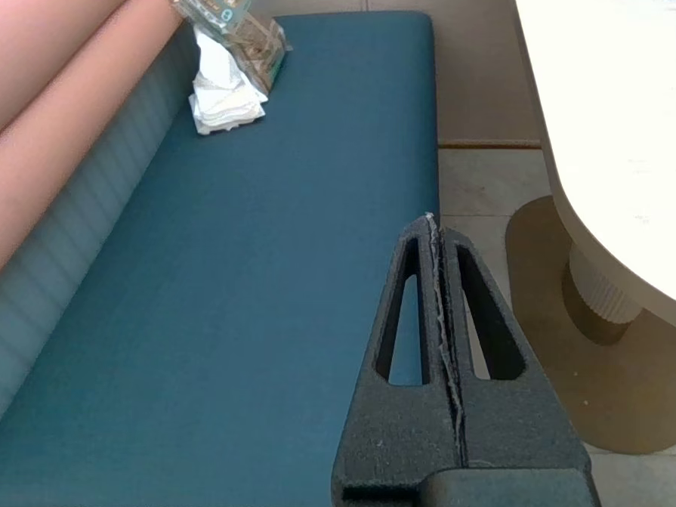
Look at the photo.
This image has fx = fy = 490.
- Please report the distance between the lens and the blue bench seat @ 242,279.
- about 72.8 cm
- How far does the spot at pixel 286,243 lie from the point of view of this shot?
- about 76.4 cm
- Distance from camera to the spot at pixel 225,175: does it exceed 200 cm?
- no
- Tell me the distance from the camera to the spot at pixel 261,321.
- about 67.4 cm
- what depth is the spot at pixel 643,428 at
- about 95.2 cm
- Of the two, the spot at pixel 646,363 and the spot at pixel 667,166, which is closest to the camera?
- the spot at pixel 667,166
